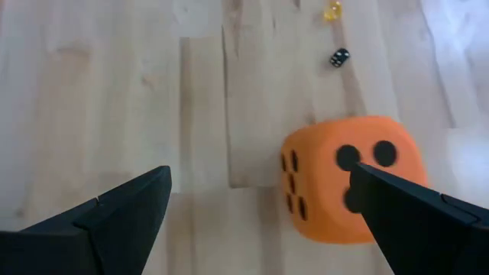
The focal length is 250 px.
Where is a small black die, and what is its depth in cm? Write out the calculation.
Pixel: (340, 56)
Opposite edges: (332, 64), (346, 50)
Span in the image = √((346 - 332)² + (64 - 50)²) = 20 px
Physical span ≈ 1.9 cm
Depth = focal length × physical span / span in the image = 250 × 1.9 / 20 = 23.8 cm
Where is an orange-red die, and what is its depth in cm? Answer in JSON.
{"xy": [369, 140], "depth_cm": 15.9}
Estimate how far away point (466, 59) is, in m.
0.270
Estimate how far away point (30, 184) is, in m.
0.216
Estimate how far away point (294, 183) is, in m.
0.180
